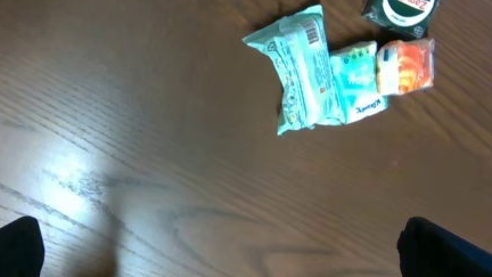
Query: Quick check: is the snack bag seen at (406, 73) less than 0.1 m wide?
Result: Yes
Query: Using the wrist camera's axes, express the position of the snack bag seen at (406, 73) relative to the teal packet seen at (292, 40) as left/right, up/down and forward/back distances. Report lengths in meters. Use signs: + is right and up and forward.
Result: (0.114, -0.029, 0.014)
